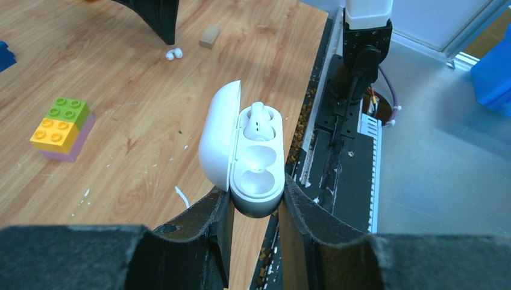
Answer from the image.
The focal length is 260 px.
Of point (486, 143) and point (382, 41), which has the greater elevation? Point (382, 41).
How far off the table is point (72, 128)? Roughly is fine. Roughly 3 cm.
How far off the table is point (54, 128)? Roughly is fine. Roughly 4 cm.
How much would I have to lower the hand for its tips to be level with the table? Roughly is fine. Roughly 18 cm.
